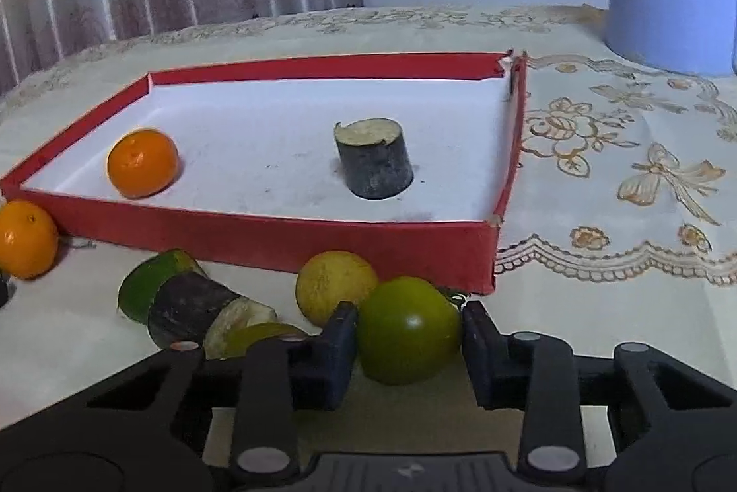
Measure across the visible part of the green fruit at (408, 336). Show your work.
Actual size ≈ 3.1 cm
Edges: (408, 277), (408, 383)
Apparent size = 383 - 277 = 106 px
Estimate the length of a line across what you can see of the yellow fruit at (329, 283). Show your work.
Actual size ≈ 2.9 cm
Edges: (298, 304), (366, 261)
Apparent size = √((366 - 298)² + (304 - 261)²) = 80 px
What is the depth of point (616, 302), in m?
0.178
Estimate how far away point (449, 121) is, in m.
0.315
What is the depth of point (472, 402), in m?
0.149
